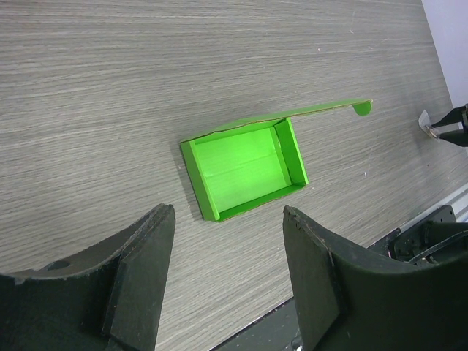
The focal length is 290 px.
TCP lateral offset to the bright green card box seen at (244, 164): Right: 1.5 centimeters
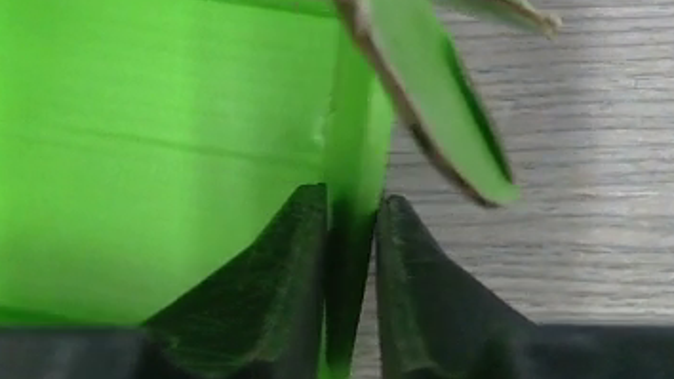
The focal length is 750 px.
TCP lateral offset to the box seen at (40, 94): Left: 6.6 centimeters
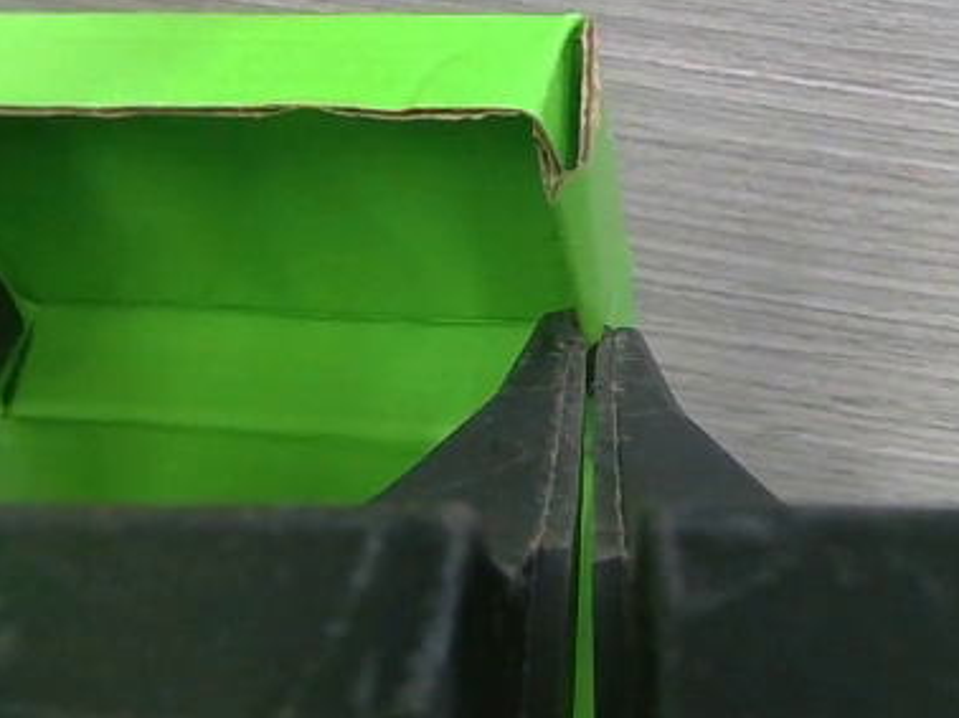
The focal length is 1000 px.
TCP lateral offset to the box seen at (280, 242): Left: 5.5 centimeters
